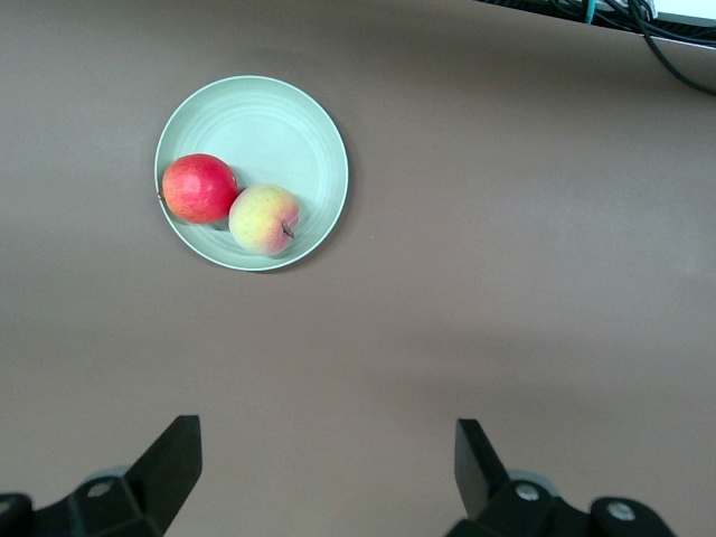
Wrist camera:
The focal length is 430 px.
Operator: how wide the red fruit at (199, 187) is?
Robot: About 7.6 centimetres
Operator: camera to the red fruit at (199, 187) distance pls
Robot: About 46.2 centimetres
